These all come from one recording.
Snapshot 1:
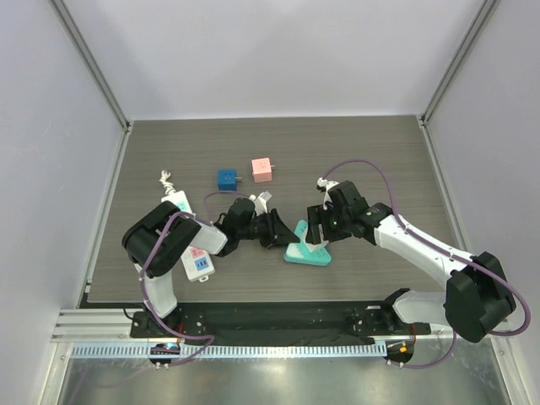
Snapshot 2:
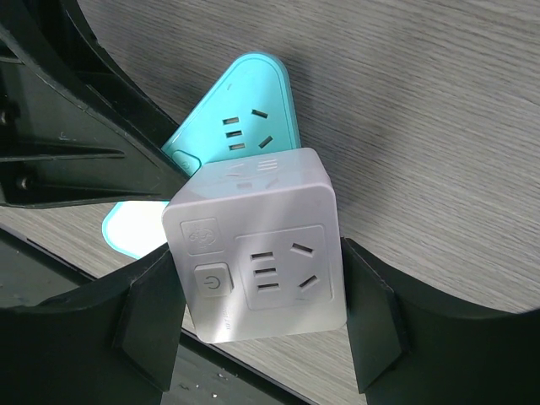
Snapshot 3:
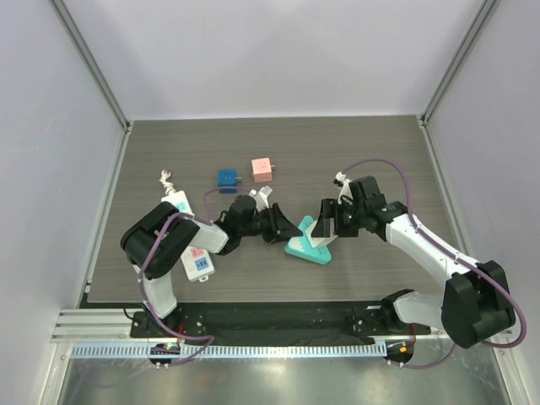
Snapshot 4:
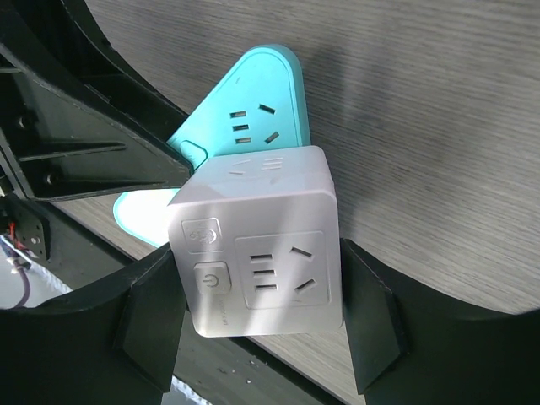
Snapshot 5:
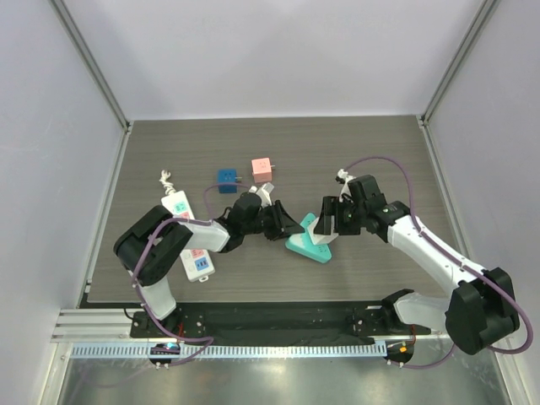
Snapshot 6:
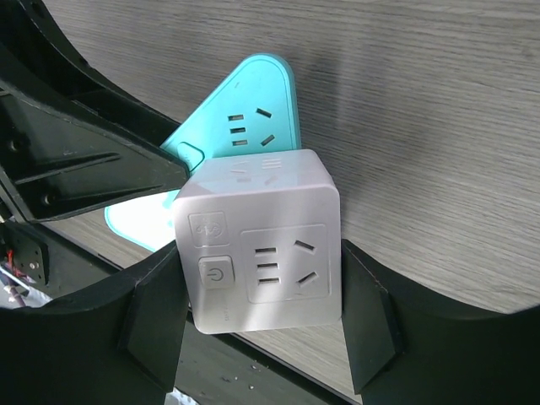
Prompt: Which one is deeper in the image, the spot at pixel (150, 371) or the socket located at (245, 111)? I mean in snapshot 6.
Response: The socket located at (245, 111).

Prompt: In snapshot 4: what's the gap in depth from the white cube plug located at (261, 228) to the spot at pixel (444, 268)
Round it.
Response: 8 cm.

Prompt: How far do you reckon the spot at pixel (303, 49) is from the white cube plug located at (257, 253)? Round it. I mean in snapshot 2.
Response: 13 cm.

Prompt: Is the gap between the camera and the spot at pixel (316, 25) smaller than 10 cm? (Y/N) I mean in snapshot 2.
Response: N.

